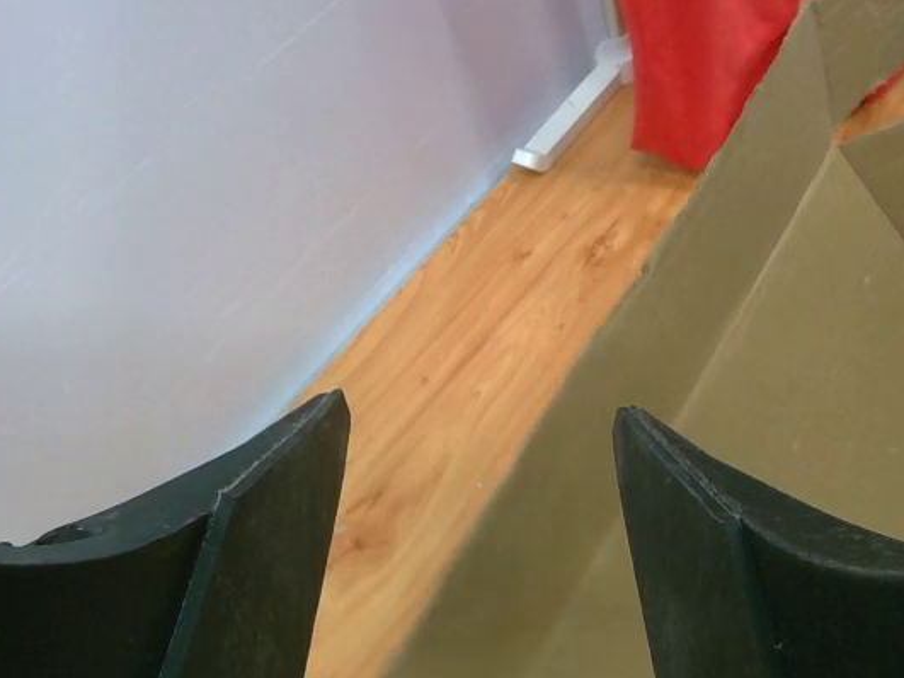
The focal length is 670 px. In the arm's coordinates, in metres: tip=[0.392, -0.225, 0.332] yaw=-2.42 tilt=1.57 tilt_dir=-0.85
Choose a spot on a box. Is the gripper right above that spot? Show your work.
Box: pixel (789, 333)
Spot straight below the gripper: (509, 461)
Gap right in the image ≈ 0.082 m
Gap up in the image ≈ 0.066 m
Image right, in the arm's axes = (cos(yaw), sin(yaw)) = (cos(-2.42), sin(-2.42)) = (-0.751, -0.661)
Image up, in the arm's axes = (-sin(yaw), cos(yaw)) = (0.661, -0.751)
Move = gap right × image right + gap up × image up = 0.082 × (-0.751, -0.661) + 0.066 × (0.661, -0.751) = (-0.018, -0.104) m
Target = tip + move = (0.392, -0.225) + (-0.018, -0.104) = (0.374, -0.329) m
Length of the move = √((-0.018)² + (-0.104)²) = 0.106 m
Lined up (within 0.02 m)? 0.106 ≥ 0.02, so no
